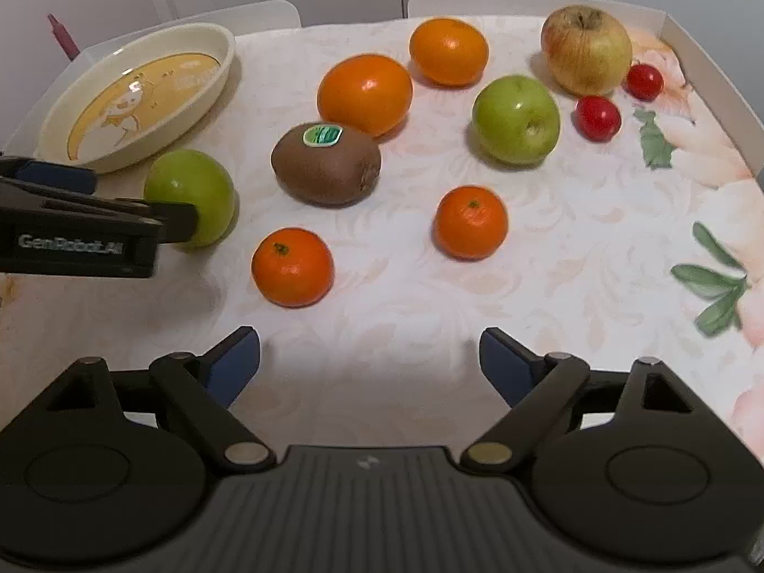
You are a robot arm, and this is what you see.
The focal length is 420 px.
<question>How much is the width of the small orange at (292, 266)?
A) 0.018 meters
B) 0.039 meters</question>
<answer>B</answer>
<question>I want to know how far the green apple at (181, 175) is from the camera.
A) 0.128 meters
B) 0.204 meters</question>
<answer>B</answer>
